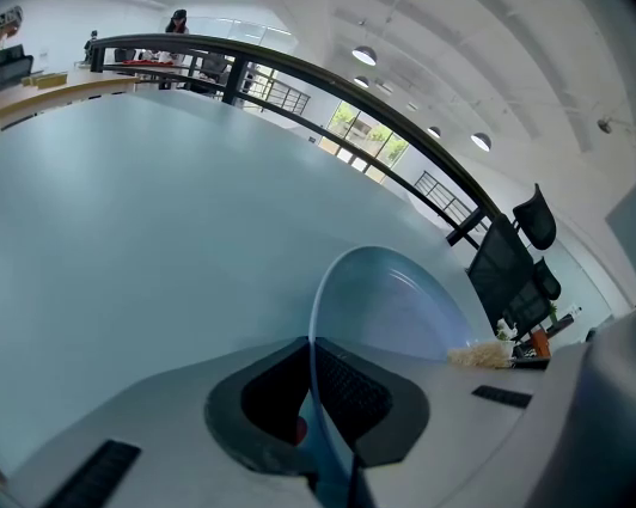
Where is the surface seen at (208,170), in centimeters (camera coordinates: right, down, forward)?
(-14.4, -11.0, 19.9)

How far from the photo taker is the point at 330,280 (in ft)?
0.498

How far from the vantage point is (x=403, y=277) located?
216 millimetres

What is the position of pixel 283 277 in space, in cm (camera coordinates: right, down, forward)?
(-3.0, 2.1, 15.3)

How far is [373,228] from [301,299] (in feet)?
0.721

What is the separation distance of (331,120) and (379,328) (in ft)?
22.332

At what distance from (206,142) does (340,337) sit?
346mm

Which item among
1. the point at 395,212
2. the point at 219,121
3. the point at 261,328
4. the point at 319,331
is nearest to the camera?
the point at 261,328

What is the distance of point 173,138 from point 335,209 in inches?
11.74

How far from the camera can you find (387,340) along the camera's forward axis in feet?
0.523

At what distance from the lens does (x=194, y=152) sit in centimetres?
20.9

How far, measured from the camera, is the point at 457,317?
204 millimetres

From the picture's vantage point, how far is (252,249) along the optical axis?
6.17 inches

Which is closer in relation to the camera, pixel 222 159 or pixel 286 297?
pixel 286 297

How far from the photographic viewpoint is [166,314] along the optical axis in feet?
0.286

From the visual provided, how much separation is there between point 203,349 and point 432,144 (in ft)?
3.057

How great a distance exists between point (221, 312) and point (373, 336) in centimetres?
13.1

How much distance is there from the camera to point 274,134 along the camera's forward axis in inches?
17.17

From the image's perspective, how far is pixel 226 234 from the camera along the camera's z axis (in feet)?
0.497

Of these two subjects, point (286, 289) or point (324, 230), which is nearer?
point (286, 289)

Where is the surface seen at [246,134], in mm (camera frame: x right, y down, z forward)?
(-162, -275, 346)

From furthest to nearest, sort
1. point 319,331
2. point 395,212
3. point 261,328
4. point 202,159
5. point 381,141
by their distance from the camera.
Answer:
point 381,141
point 395,212
point 202,159
point 319,331
point 261,328

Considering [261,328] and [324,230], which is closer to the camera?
[261,328]
